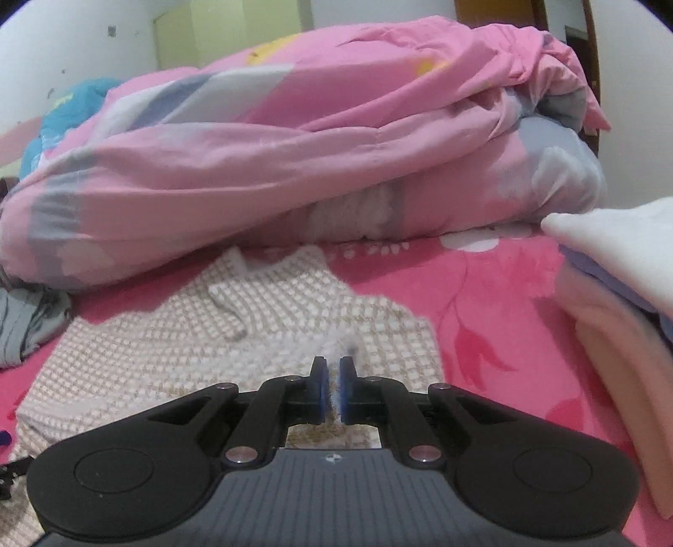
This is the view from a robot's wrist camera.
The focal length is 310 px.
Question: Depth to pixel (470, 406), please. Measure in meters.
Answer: 0.072 m

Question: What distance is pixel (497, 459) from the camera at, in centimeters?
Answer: 4.8 cm

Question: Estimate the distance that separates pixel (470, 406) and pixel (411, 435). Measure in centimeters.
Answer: 2.2 cm

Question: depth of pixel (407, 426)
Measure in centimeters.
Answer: 6.6 cm

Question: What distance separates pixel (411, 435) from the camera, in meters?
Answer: 0.061 m

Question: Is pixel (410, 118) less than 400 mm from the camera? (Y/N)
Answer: Y

